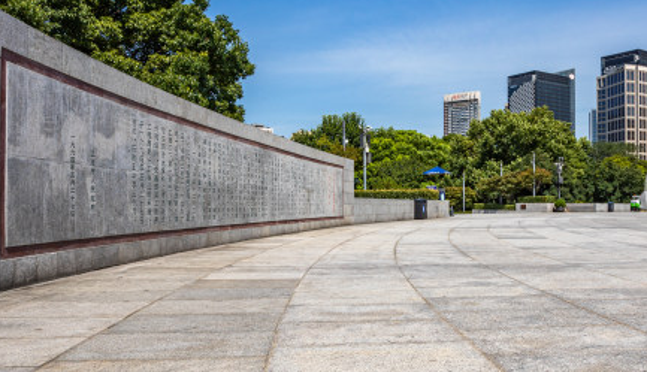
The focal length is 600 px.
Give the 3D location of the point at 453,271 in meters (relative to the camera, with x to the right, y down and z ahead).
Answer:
(2.16, 1.40, 9.75)

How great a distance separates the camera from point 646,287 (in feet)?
24.6

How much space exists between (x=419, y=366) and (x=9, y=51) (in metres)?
7.33

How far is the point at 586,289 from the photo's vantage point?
7510mm

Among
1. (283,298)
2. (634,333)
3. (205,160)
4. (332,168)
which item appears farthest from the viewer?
(332,168)

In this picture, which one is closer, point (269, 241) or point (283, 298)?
point (283, 298)

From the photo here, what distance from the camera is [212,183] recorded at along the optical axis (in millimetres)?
15692

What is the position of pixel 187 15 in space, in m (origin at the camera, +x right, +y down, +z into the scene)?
(-5.63, -7.16, 26.05)

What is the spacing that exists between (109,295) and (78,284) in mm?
1306

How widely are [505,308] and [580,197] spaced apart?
70.0 m

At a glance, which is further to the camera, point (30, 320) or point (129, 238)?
point (129, 238)

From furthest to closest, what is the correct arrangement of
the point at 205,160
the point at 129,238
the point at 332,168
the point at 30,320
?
1. the point at 332,168
2. the point at 205,160
3. the point at 129,238
4. the point at 30,320

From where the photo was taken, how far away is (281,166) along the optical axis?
819 inches

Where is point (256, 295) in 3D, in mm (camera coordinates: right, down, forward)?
(-814, 1362, 7613)

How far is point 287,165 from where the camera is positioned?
21395 millimetres

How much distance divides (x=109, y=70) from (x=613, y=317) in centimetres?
938

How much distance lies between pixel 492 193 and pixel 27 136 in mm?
63725

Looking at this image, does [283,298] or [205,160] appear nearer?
[283,298]

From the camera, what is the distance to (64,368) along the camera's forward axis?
4.35 metres

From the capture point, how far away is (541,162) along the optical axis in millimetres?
70740

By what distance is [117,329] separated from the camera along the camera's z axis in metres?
5.68

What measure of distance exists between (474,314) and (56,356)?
3.77m

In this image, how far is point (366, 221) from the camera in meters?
31.3
